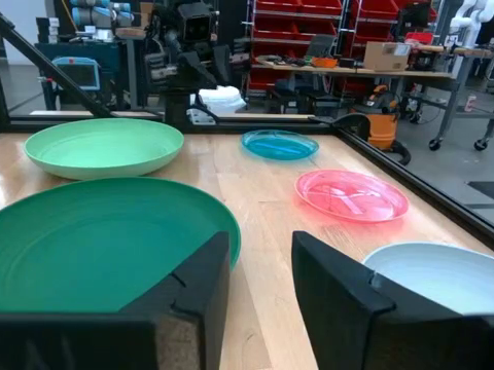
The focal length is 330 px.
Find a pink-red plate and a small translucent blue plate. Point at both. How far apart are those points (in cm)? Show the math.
Pink-red plate: at (347, 194), depth ≈ 50.0 cm
Small translucent blue plate: at (281, 145), depth ≈ 66.0 cm
Gap in the image plane ≈ 11.9 cm
Depth gap = 66.0 − 50.0 = 16.0 cm
Distance = √(gap in the image plane² + depth gap²) = √(11.9² + 16.0²) = 19.9 cm
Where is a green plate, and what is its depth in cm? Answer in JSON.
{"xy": [73, 251], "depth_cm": 34.1}
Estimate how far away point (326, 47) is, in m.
3.11
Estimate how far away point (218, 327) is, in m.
0.08
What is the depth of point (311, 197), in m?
0.49
